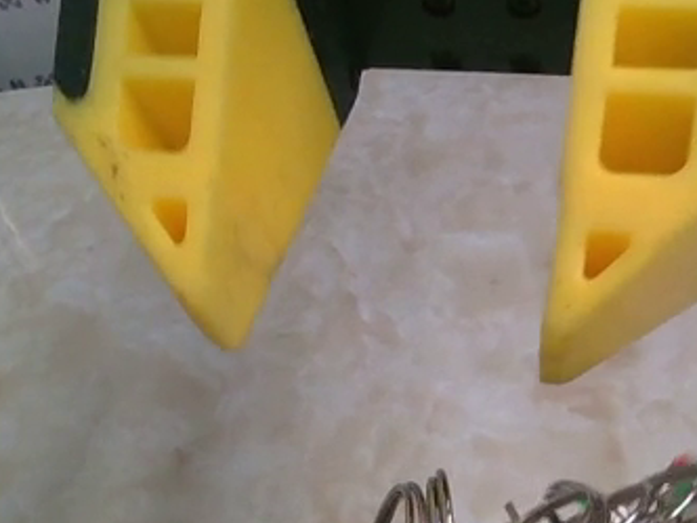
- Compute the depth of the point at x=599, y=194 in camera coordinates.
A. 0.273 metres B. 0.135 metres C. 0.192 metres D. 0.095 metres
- D.
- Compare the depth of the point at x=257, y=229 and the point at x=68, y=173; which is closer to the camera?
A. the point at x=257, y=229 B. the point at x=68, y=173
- A.
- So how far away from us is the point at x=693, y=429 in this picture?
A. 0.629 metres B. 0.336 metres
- B.
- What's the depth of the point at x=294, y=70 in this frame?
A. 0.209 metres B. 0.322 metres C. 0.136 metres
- C.
